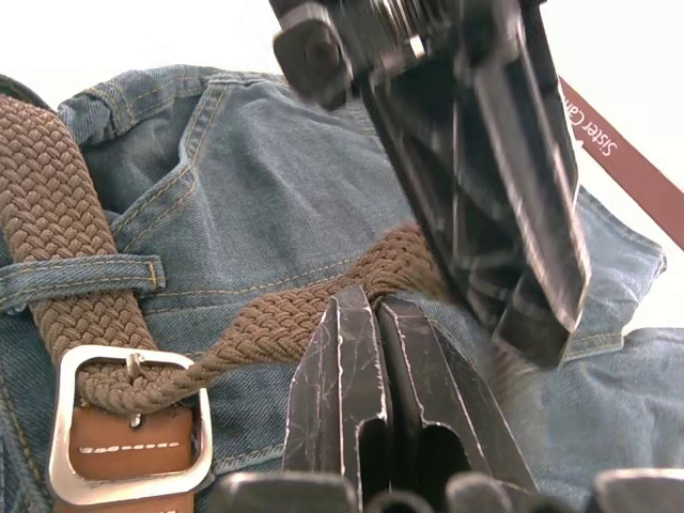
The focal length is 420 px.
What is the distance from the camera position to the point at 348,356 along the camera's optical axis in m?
0.068

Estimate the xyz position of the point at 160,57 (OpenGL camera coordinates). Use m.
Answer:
(-0.112, 0.123, -0.254)

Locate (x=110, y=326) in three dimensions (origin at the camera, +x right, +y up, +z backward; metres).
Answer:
(-0.073, -0.022, -0.130)

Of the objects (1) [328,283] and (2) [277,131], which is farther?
(2) [277,131]

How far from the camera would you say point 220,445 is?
13.3 cm

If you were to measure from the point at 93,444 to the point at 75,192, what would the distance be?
0.084 metres

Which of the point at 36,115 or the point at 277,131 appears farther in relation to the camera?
the point at 277,131

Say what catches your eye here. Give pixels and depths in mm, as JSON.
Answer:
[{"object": "braided brown belt", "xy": [278, 316], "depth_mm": 105}]

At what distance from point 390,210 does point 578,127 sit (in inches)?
12.66

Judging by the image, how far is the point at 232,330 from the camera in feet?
0.367

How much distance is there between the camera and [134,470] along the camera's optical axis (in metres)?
0.112

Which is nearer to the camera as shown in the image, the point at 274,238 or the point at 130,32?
the point at 274,238

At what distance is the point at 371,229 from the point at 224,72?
13.9cm

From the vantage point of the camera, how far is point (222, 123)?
9.07 inches

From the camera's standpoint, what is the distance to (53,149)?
14.4cm

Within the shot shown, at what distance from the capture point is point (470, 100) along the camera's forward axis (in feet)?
0.239

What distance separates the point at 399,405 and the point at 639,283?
316 millimetres

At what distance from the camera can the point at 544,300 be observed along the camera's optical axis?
8.4 cm
